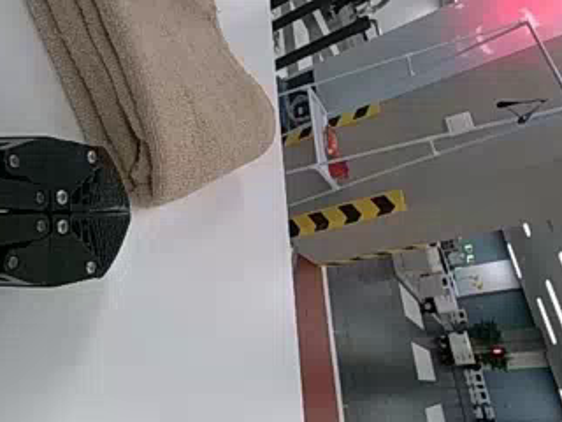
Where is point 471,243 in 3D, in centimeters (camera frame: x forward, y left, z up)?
(1299.4, -628.3, -107.7)

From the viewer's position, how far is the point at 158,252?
10.19 inches

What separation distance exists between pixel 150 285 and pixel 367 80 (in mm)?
2494

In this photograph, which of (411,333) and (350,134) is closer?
(350,134)

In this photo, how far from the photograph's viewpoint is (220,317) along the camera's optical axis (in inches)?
12.03

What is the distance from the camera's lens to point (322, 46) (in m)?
2.14

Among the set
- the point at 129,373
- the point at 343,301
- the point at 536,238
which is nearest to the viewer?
the point at 129,373

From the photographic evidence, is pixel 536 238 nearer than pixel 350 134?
No

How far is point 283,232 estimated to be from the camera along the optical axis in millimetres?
460

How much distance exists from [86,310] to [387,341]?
4.93 meters

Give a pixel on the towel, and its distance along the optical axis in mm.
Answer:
(187,97), 252 mm

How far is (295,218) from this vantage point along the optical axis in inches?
92.63

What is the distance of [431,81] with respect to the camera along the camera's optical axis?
2284 mm

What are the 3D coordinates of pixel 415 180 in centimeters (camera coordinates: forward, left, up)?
(209.7, -71.9, 16.5)

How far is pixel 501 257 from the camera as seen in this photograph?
1355.6cm

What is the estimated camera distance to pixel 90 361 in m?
0.19

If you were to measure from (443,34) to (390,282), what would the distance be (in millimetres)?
4199

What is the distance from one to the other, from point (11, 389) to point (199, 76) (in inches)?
8.76
